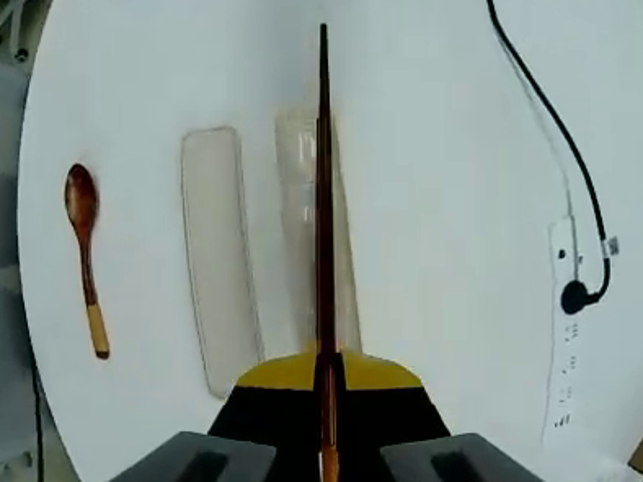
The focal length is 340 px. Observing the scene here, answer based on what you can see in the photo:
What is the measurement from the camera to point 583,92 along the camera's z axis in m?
0.315

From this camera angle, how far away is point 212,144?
0.286m

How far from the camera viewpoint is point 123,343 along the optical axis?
0.923ft

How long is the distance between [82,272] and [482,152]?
1.324 ft

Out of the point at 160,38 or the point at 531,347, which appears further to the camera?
the point at 531,347

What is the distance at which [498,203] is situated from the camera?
1.000 ft

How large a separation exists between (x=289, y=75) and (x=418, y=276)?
0.218m

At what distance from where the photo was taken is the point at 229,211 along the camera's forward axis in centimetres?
28.7

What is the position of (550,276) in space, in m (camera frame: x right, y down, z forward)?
(0.243, 0.045, 0.310)

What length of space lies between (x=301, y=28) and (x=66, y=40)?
288 mm

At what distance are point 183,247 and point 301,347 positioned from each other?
134mm

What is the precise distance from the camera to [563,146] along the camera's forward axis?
311 mm

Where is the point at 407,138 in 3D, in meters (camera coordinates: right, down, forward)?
(0.079, -0.093, 0.298)

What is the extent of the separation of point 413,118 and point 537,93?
14.9cm

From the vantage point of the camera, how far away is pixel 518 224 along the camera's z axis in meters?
0.306

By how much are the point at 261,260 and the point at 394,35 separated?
25.5 cm

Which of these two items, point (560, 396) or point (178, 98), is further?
point (560, 396)

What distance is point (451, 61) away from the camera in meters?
0.302

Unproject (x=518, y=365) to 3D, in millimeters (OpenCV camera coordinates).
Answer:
(206, 138, 308)

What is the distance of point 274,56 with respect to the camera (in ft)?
0.952

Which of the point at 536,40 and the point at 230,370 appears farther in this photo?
the point at 536,40
